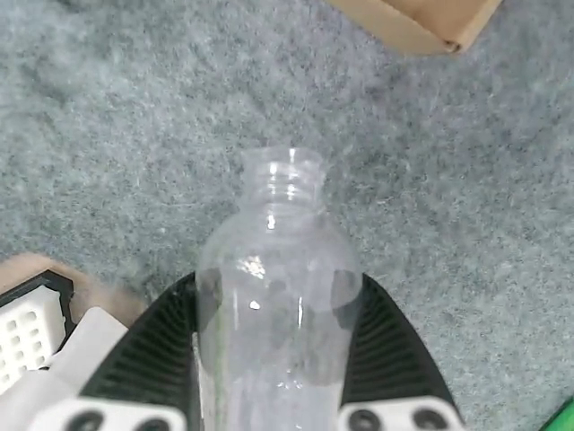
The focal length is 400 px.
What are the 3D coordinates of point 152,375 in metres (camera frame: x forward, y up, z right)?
(0.089, -0.035, -0.031)

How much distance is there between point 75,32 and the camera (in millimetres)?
170

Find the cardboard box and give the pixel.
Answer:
(421,22)

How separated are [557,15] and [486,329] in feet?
0.552

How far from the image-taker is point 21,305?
0.193 meters

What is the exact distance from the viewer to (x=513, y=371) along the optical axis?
0.253 m

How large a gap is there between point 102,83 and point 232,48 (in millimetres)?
59

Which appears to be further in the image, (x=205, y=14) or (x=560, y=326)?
(x=560, y=326)

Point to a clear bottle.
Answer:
(278, 242)

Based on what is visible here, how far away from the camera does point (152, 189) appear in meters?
0.196

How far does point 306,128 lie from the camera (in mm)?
191

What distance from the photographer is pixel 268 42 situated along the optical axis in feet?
0.581

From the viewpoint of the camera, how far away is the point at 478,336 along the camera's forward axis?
241 mm

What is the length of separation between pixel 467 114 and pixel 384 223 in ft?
0.215

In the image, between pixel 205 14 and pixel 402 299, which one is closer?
pixel 205 14

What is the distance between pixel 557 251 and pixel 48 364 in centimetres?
27.4

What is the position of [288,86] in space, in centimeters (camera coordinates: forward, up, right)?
(18.4, 5.9, -0.3)

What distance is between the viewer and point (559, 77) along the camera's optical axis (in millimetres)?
191
